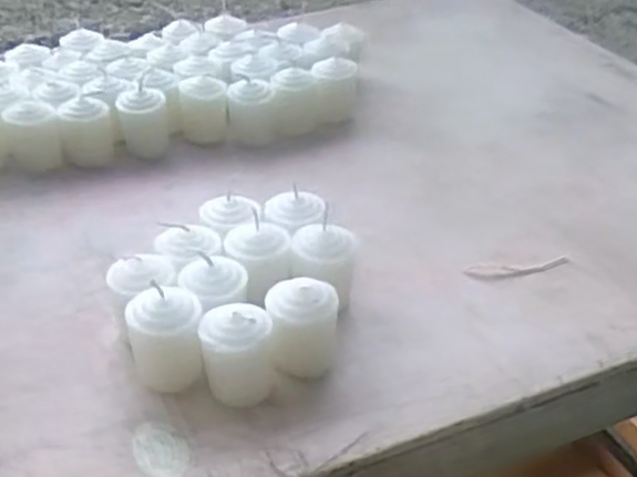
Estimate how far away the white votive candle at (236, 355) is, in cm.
42.8
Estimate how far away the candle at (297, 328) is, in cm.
43.9
